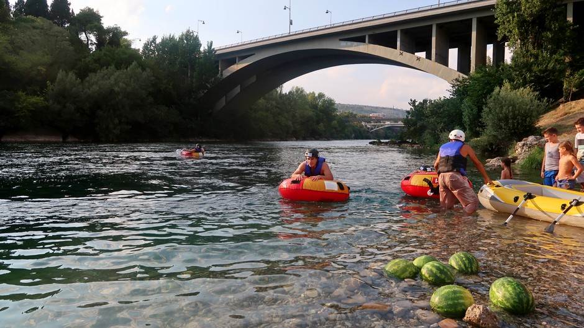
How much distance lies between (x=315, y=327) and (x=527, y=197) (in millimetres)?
5997

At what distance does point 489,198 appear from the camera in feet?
27.9

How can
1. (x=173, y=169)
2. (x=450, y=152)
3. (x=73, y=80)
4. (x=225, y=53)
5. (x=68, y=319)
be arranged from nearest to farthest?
(x=68, y=319)
(x=450, y=152)
(x=173, y=169)
(x=73, y=80)
(x=225, y=53)

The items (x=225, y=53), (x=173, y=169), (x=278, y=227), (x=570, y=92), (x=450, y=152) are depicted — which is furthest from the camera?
(x=225, y=53)

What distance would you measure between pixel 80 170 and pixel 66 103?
3058 centimetres

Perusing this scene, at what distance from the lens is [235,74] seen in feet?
175

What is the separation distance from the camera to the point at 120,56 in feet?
171

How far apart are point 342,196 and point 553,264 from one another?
488 cm

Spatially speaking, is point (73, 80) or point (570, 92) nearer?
point (570, 92)

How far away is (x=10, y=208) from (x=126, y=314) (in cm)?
616

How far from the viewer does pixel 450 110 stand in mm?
32531

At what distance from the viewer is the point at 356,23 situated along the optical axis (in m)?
40.1

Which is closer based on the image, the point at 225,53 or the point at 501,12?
the point at 501,12

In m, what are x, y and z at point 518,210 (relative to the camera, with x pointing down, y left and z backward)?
(0.87, -4.21, -8.00)

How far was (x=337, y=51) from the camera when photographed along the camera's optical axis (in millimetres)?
42906

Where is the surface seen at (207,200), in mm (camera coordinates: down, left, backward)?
(794, 1823, -9320)

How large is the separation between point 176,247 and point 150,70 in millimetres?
48483

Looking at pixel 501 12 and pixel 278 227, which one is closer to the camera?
pixel 278 227

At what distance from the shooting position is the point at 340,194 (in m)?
9.32

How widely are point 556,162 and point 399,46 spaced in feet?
102

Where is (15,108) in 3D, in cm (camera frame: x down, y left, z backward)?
(-492, 2436, -3788)

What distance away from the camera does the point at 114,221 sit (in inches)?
276

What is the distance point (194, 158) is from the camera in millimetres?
22984
